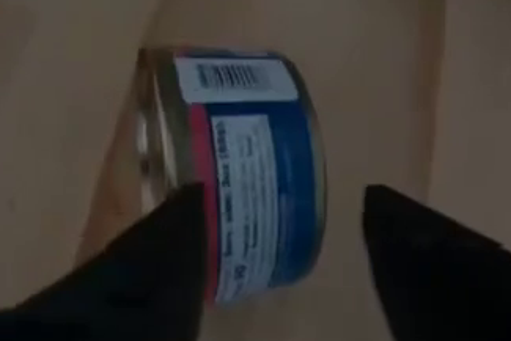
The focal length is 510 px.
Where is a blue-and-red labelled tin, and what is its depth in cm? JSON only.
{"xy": [227, 117], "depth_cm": 13.3}
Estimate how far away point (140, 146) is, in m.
0.200
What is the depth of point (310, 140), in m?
0.138
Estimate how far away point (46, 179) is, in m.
0.205
